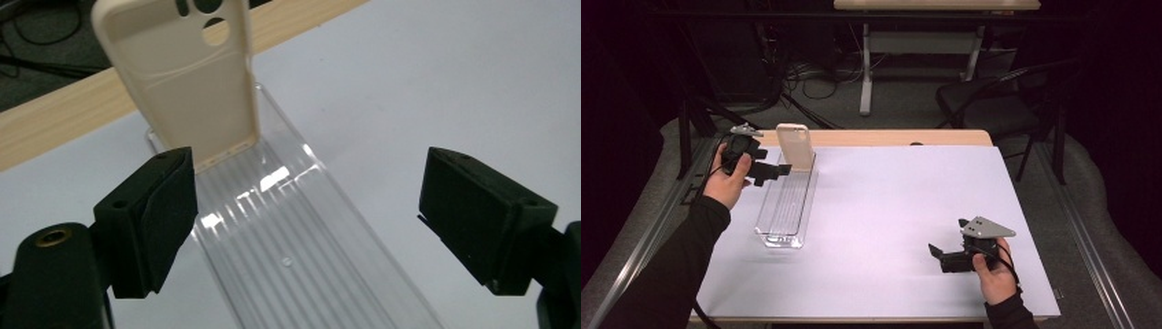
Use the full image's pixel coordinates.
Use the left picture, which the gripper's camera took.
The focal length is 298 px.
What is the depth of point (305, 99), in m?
0.328
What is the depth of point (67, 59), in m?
1.160
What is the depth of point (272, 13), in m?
0.417
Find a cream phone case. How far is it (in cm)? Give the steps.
Location: (184, 78)
Opposite edges: (126, 87), (251, 76)
Span in the image = sqrt((251 - 126)^2 + (87 - 76)^2) = 125 px
Actual span: about 8.9 cm
Distance from the camera = focal length * actual span / span in the image = 298 * 8.9 / 125 = 21.2 cm
